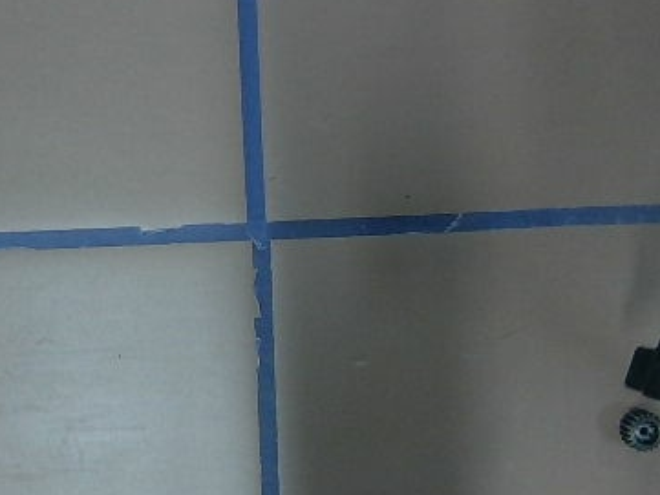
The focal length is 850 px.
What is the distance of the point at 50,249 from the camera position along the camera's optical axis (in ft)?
1.453

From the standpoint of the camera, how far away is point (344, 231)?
1.490 feet

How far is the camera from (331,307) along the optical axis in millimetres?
455

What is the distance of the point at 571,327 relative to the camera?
0.465 m

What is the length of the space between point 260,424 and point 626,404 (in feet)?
0.651

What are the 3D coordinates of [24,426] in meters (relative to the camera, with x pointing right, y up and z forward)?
(-0.166, -0.097, 0.446)

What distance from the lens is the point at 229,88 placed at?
446 millimetres

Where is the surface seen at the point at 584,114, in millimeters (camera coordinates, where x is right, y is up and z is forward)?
(132, 69, 461)

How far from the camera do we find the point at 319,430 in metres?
0.458

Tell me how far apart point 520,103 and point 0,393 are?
0.317 m

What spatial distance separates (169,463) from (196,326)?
0.078 metres

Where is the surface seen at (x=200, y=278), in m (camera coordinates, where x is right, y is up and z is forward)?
(-0.069, -0.017, 0.449)

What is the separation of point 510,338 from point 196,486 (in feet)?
0.619

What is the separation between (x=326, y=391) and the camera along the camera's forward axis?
18.01 inches

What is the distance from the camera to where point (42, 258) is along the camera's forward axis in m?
0.443

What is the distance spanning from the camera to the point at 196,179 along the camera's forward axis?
44.7cm

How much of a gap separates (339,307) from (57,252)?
153mm

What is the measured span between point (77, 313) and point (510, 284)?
0.233m
